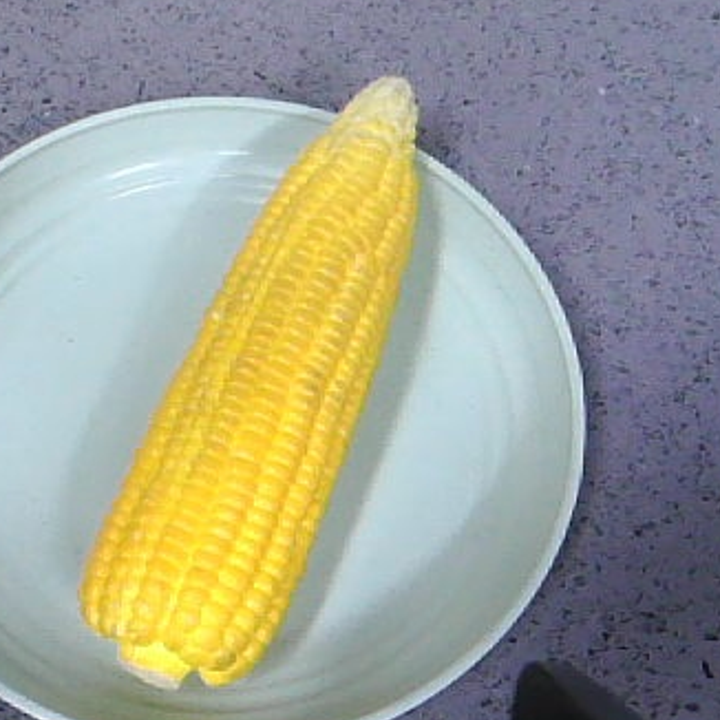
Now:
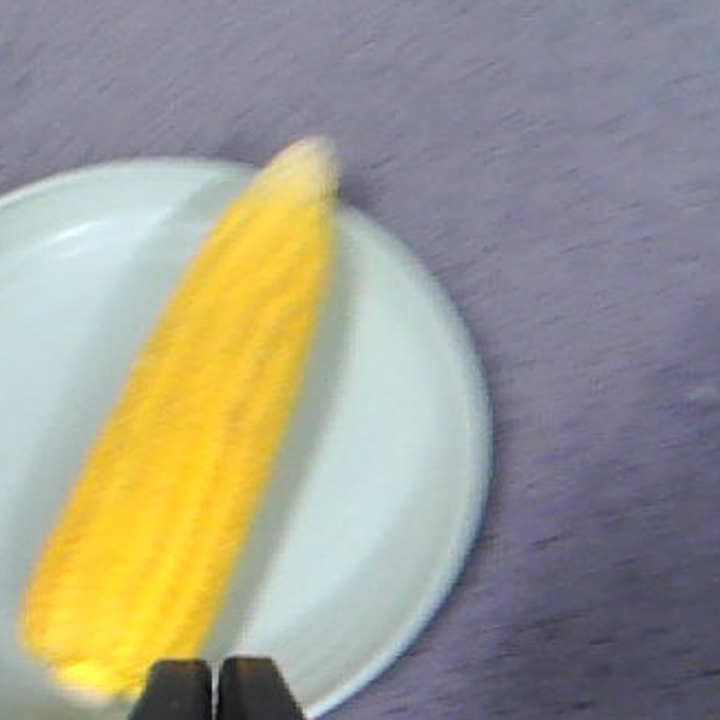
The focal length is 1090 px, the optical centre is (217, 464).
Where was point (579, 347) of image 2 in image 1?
[680, 313]
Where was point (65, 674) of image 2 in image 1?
[135, 654]
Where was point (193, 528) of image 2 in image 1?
[273, 502]
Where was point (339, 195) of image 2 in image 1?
[420, 142]
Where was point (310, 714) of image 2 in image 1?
[392, 706]
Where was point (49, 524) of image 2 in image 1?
[107, 487]
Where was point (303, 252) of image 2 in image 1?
[395, 201]
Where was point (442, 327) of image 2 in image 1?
[539, 288]
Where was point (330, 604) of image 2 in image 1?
[409, 584]
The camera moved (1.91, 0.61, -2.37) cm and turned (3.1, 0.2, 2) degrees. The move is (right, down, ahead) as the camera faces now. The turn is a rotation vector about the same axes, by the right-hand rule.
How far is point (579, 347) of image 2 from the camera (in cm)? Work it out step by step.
Match in image 1: (680, 313)
Lens distortion: small
Without the rotation = (680, 313) rotated by (-3.1, -0.2, -2) degrees = (668, 357)
Shift in x = 668 − 579 = 89 px
Pixels from centre = 668 − 217 = 451 px
Depth = (focal length × move right − pixels from centre × move ahead) / shift = (1090 × 1.91 − 451 × (-2.37)) / 89 = (2081.9 − (-1068.87)) / 89 = 3150.77 / 89 = 35.4 cm
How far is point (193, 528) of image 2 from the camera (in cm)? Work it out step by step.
Match in image 1: (273, 502)
Lens distortion: small
Without the rotation = (273, 502) rotated by (-3.1, -0.2, -2) degrees = (272, 559)
Shift in x = 272 − 193 = 79 px
Pixels from centre = 272 − 217 = 55 px
Depth = (focal length × move right − pixels from centre × move ahead) / shift = (1090 × 1.91 − 55 × (-2.37)) / 79 = (2081.9 − (-130.35)) / 79 = 2212.25 / 79 = 28.0 cm
